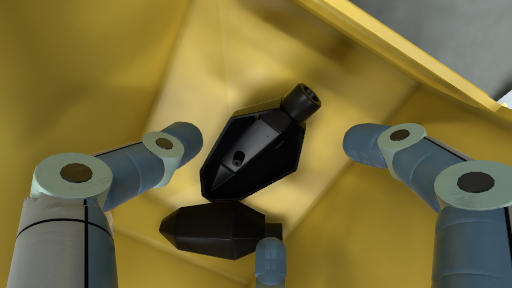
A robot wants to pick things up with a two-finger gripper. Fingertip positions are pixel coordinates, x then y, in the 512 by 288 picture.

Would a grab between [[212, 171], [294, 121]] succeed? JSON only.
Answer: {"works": false, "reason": "too_narrow"}

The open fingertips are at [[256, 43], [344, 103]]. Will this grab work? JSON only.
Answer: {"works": false, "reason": "off_balance"}

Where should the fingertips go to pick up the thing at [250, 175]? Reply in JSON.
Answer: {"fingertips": [[206, 119], [301, 169]]}

